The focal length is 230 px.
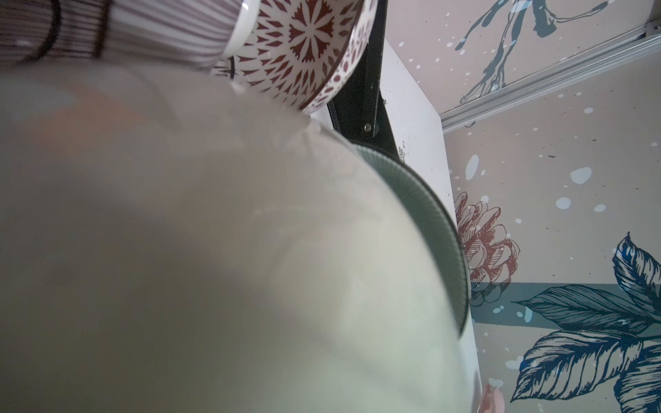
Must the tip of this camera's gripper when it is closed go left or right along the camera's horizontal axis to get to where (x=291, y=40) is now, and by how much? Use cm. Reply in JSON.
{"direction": "left", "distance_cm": 2.2}

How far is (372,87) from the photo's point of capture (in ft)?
0.553

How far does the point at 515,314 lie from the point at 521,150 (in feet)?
1.172

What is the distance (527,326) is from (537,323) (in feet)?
0.061

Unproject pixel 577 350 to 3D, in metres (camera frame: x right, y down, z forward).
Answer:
(0.474, 0.262, 0.440)

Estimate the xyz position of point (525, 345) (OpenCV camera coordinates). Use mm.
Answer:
(418, 282, 491)

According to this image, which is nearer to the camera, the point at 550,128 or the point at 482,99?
the point at 550,128

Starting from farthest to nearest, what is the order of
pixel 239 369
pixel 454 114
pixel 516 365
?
pixel 454 114, pixel 516 365, pixel 239 369

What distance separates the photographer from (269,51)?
14.5cm

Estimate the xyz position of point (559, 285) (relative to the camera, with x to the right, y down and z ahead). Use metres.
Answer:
(0.472, 0.157, 0.473)

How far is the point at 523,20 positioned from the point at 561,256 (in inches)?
17.58

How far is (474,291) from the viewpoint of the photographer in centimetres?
57.0

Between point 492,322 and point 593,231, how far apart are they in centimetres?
26.4

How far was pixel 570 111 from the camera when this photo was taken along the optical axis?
513mm

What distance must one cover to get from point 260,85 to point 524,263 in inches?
25.10

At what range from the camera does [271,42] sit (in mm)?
143

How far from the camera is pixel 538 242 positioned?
0.507 meters

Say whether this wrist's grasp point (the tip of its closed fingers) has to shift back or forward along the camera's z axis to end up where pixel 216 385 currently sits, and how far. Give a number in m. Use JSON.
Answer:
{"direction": "back", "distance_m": 0.046}

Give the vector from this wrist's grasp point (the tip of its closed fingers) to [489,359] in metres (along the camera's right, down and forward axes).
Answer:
(0.367, 0.283, 0.434)

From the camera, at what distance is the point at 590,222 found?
18.10 inches

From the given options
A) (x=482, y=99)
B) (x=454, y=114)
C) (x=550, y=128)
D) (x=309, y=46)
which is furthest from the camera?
(x=454, y=114)

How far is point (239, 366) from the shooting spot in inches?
2.00

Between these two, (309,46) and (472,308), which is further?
(472,308)

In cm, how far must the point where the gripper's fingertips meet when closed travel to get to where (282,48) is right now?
15.1

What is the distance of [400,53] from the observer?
49.9cm

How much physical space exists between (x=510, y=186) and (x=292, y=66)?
62.6 cm

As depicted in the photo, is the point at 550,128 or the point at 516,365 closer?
the point at 516,365
